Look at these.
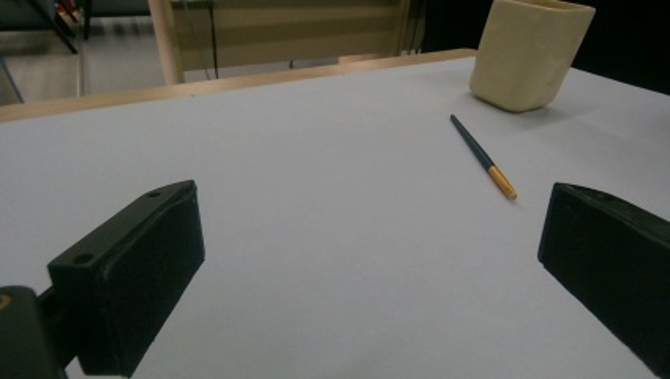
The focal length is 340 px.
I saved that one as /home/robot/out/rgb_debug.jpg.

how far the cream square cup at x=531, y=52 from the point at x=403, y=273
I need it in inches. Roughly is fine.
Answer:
Approximately 12in.
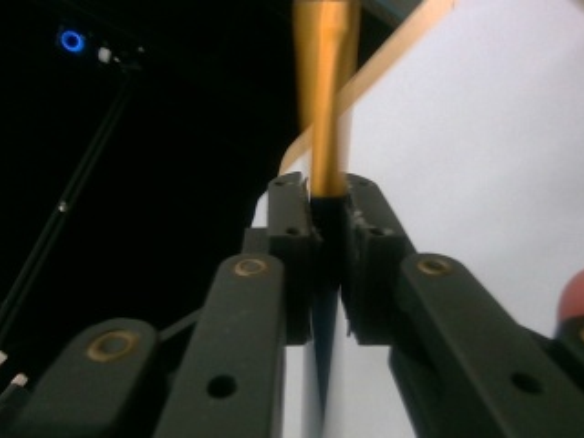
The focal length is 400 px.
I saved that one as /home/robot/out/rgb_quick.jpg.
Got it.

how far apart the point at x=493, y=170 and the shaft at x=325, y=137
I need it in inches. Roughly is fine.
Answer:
Approximately 6in.
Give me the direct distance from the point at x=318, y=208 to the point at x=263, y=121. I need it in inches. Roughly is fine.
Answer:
Approximately 54in.
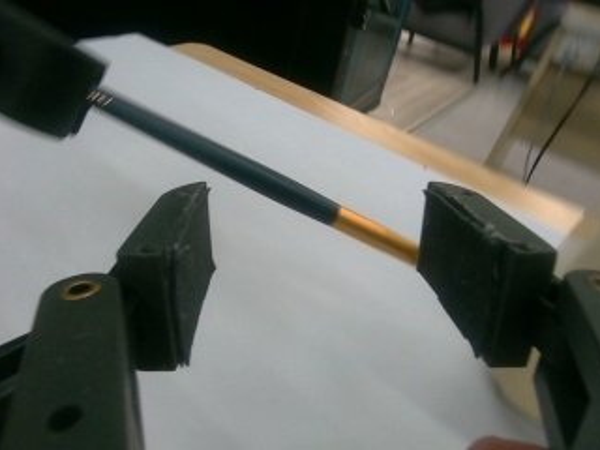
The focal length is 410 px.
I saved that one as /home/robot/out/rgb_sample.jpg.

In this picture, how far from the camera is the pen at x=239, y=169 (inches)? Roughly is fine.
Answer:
Approximately 5in.
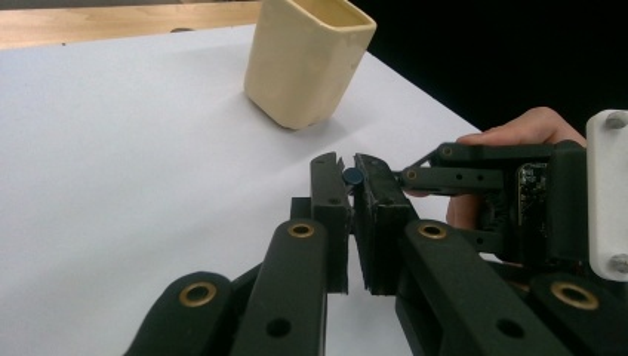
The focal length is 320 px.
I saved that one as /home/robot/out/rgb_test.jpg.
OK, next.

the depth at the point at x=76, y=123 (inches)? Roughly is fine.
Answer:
Approximately 9in.
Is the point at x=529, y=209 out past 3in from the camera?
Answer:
Yep.
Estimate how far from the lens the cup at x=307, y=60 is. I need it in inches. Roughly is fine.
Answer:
Approximately 10in.
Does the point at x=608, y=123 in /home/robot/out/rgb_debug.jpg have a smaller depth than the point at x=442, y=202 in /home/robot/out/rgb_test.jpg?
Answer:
Nope.
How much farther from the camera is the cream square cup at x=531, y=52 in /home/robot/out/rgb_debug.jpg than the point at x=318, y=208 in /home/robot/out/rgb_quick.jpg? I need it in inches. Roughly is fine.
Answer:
10in.
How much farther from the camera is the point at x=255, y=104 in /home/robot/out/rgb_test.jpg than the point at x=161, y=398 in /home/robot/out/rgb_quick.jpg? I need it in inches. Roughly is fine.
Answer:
11in.
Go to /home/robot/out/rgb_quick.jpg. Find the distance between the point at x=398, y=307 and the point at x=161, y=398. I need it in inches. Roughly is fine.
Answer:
Approximately 2in.
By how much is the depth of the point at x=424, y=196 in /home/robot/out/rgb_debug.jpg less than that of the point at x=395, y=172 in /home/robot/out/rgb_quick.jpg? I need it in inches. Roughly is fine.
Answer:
2in.
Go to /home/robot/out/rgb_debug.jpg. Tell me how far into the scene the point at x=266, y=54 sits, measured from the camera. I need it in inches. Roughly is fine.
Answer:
Approximately 61in.
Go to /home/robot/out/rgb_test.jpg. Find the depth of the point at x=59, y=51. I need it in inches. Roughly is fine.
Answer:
Approximately 11in.
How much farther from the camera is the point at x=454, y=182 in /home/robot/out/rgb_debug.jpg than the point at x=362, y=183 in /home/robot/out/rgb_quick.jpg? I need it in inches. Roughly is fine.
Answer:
6in.
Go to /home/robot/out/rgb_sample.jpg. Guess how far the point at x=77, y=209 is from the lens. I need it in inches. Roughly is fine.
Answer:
Approximately 10in.
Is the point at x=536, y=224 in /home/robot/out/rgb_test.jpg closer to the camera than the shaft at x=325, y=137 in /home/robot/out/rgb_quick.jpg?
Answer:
Nope.
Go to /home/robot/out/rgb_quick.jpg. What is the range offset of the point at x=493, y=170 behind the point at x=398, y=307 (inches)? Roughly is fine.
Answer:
Approximately 5in.
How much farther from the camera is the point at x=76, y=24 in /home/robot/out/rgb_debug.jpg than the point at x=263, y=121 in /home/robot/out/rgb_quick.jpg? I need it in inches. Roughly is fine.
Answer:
61in.
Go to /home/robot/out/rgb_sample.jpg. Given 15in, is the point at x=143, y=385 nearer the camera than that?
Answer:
Yep.
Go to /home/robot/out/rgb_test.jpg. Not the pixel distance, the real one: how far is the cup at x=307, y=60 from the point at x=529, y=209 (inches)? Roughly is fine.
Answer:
Approximately 7in.
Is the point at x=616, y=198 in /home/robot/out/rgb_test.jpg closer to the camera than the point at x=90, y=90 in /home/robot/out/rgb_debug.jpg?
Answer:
Yep.
